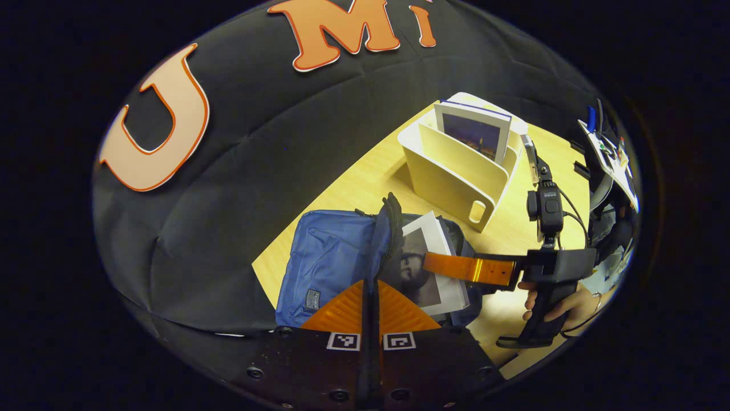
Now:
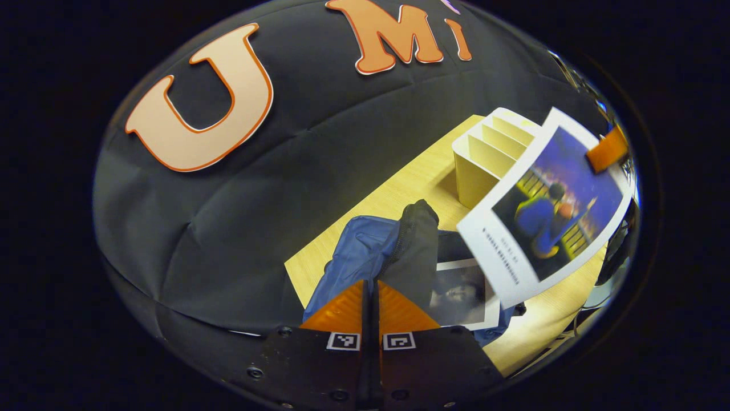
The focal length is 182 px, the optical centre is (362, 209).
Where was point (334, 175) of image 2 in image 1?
[283, 175]
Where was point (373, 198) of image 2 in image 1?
[329, 193]
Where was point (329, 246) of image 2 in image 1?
[288, 244]
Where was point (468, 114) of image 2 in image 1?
[431, 100]
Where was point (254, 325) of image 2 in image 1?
[235, 326]
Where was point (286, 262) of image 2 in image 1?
[253, 263]
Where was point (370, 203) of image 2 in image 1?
[326, 198]
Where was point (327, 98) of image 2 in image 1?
[265, 101]
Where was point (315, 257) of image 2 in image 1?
[277, 256]
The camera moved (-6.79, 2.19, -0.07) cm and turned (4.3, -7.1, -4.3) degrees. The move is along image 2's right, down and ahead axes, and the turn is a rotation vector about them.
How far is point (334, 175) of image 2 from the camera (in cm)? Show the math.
In image 1: (283, 175)
Lens distortion: too large to triangulate
Depth by eye ≈ 45.4 cm
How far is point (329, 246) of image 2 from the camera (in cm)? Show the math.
In image 1: (288, 244)
Lens distortion: too large to triangulate
Depth by eye ≈ 52.5 cm
